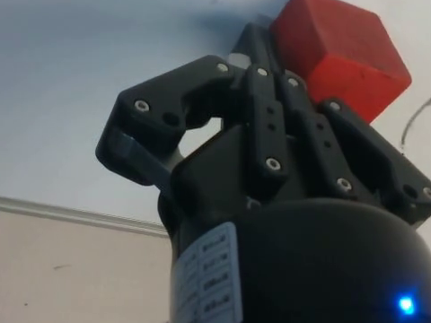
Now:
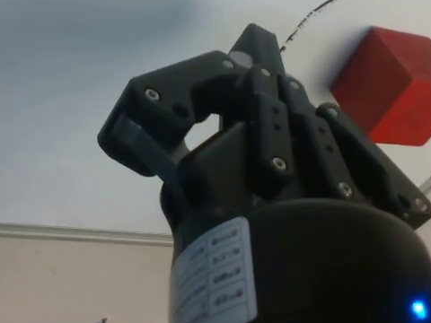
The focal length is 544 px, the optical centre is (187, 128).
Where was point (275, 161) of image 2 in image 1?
moved
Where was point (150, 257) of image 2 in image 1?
hidden
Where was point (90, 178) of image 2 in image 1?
hidden
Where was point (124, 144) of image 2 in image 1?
moved
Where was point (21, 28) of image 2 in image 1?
[202, 34]
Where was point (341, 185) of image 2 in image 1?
on the gripper
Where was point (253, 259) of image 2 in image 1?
on the gripper
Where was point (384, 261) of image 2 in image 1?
on the gripper
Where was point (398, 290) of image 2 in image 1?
on the gripper
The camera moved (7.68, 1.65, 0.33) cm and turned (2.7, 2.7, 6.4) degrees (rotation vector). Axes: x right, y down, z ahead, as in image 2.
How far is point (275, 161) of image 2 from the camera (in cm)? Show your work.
Match in image 1: it moved, so can't triangulate
Depth by eye ≈ 14.0 cm
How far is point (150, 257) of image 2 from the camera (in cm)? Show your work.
Match in image 1: hidden, so can't triangulate
Depth by eye ≈ 48.5 cm
